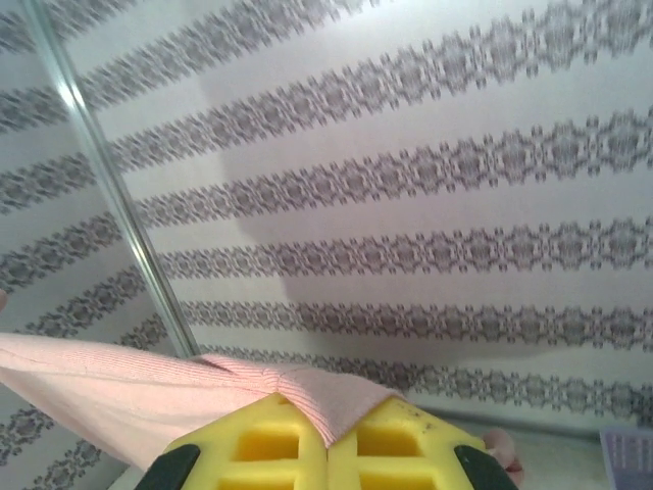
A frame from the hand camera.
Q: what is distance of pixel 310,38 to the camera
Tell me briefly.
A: 0.584 metres or so.
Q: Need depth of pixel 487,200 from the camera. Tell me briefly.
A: Approximately 0.575 metres.
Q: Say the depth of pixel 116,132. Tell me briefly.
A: 0.837 metres from the camera.
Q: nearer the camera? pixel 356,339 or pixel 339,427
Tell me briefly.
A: Pixel 339,427 is in front.
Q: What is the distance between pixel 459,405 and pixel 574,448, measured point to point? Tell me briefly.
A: They're about 0.191 metres apart.
